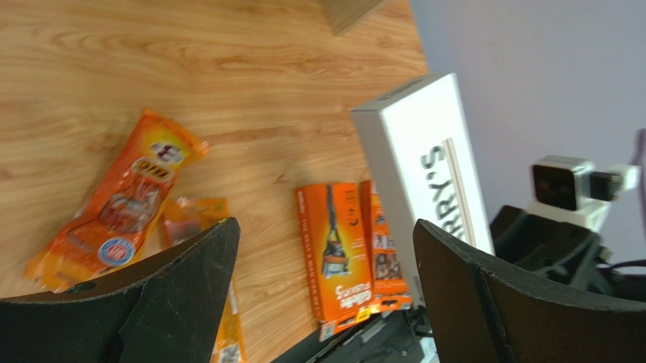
How far does the narrow orange BIC blister pack at (95, 247) sit from the box at (337, 265)? Answer in a sentence.
The distance is about 27.6 cm.

What does the box at (337, 265) measure lengthwise? Tell me briefly.
17.9 cm, roughly.

From the camera, how far is the narrow orange BIC blister pack at (95, 247)? Answer in a sentence.
It's about 26.5 cm away.

